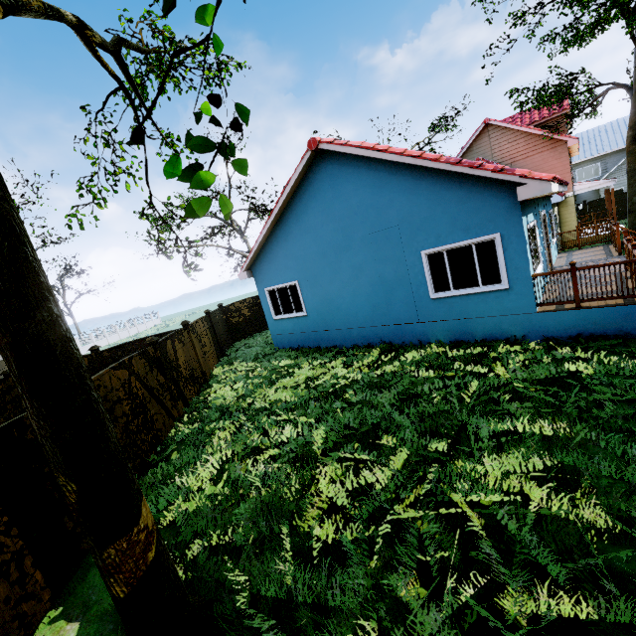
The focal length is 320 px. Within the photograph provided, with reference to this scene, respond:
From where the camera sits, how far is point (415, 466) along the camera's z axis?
472cm

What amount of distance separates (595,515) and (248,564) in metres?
3.89

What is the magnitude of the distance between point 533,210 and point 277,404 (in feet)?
29.9

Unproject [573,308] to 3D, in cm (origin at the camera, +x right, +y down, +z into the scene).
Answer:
(595, -22, 739)

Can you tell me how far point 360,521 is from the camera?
4.07 meters

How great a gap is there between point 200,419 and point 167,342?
9.33 feet

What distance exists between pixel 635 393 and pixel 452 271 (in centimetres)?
463

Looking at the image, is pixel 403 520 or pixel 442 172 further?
pixel 442 172

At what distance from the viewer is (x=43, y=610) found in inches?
158

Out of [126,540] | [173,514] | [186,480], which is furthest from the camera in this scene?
[186,480]

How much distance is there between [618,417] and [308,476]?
476 centimetres

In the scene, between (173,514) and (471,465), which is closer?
(471,465)

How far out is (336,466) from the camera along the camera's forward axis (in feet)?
17.2

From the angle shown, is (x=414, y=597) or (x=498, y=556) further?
(x=498, y=556)

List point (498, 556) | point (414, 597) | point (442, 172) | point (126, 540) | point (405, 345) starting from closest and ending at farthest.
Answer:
1. point (126, 540)
2. point (414, 597)
3. point (498, 556)
4. point (442, 172)
5. point (405, 345)

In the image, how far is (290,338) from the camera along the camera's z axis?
44.8ft

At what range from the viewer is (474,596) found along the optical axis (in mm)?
2914

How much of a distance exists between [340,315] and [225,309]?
30.1 feet

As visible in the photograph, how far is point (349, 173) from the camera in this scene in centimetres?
974

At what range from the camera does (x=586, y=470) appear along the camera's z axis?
4215 mm

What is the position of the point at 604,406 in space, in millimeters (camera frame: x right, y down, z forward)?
(4494, 1394, 4984)

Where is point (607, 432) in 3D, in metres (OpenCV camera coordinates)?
(4.06, 1.61, 4.46)

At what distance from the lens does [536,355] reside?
23.7 ft
